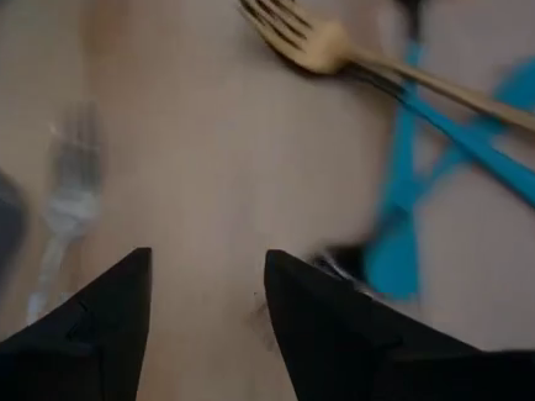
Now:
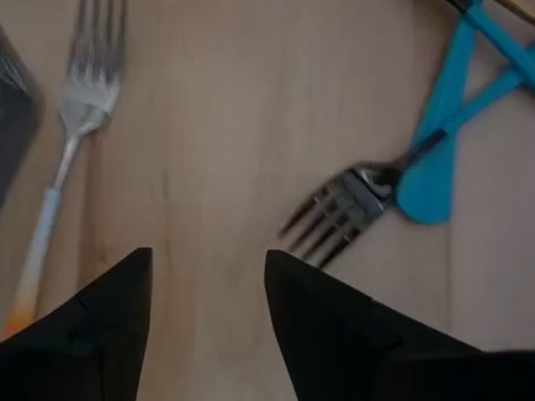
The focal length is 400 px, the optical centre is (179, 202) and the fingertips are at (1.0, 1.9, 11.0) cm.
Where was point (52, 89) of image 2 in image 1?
[36, 200]
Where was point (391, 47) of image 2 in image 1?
[340, 135]
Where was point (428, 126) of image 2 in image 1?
[385, 202]
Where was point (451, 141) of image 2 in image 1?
[409, 217]
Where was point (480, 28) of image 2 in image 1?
[417, 113]
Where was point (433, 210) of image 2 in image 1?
[401, 286]
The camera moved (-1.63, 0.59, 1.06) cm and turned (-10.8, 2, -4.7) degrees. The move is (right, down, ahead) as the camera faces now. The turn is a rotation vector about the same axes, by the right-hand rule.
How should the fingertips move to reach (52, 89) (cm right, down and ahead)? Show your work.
Same point in image 1: (36, 200)
Lens distortion: small
Corrected for the turn = (36, 200) rotated by (10.8, -2, 4.7) degrees = (21, 110)
Disparity in x = 21 - 52 = -31 px
Pixels from centre = 21 - 179 = -158 px
Depth = (focal length * move right - pixels from centre * move ahead) / disparity = (400 * (-1.63) - (-158) * 1.06) / (-31) = (-652 - (-167.48)) / (-31) = -484.52 / (-31) = 15.6 cm
Right of the camera = (x - centre x) * depth / focal length = (52 - 179) * 15.6 / 400 = -5.0 cm
Down from the camera = (y - centre y) * depth / focal length = (89 - 202) * 15.6 / 400 = -4.4 cm
Offset = (right, down, depth) - fingertips = (-5.0, -4.4, 15.6) - (1.0, 1.9, 11.0) = (-6.0, -6.3, 4.6) cm
If I closed now, would that point be between the fingertips? no
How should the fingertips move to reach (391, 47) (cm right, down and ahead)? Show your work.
Same point in image 1: (340, 135)
Lens distortion: small
Corrected for the turn = (340, 135) rotated by (10.8, -2, 4.7) degrees = (339, 69)
Disparity in x = 339 - 391 = -52 px
Pixels from centre = 339 - 179 = 160 px
Depth = (focal length * move right - pixels from centre * move ahead) / disparity = (400 * (-1.63) - 160 * 1.06) / (-52) = (-652 - 169.6) / (-52) = -821.6 / (-52) = 15.8 cm
Right of the camera = (x - centre x) * depth / focal length = (391 - 179) * 15.8 / 400 = 8.4 cm
Down from the camera = (y - centre y) * depth / focal length = (47 - 202) * 15.8 / 400 = -6.1 cm
Offset = (right, down, depth) - fingertips = (8.4, -6.1, 15.8) - (1.0, 1.9, 11.0) = (7.4, -8.0, 4.8) cm
If I closed now, would that point be between the fingertips? no
